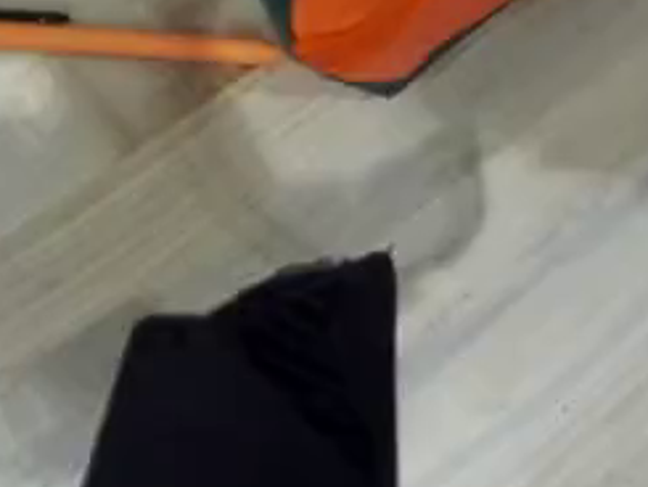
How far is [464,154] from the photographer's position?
42.7 centimetres

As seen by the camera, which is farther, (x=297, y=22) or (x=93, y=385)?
(x=93, y=385)

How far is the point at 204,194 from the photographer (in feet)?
1.300

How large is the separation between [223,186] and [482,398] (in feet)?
0.517

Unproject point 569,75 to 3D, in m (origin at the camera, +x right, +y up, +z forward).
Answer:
(0.114, 0.078, 0.437)

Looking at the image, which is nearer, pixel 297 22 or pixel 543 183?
pixel 297 22

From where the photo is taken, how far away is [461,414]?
1.462 ft

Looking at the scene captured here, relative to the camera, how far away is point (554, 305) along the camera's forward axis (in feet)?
1.483

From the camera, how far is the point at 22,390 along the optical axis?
0.387m

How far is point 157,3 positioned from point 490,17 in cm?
13.3

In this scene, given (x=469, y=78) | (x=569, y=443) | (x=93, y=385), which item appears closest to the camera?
(x=93, y=385)

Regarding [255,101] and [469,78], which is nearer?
[255,101]

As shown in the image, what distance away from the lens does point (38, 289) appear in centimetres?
38.3

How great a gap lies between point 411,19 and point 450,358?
0.553ft

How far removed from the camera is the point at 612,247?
0.457 metres

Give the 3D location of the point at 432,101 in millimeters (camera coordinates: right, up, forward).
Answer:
(48, 62, 419)

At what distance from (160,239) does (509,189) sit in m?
0.158

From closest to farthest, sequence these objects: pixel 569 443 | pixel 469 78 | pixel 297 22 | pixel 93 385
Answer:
pixel 297 22 → pixel 93 385 → pixel 469 78 → pixel 569 443

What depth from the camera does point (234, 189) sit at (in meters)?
0.399

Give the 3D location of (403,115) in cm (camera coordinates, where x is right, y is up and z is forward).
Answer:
(3.5, 5.6, 41.6)

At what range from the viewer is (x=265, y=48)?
0.387 m

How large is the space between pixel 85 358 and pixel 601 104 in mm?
256

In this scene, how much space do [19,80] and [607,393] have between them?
0.995 ft
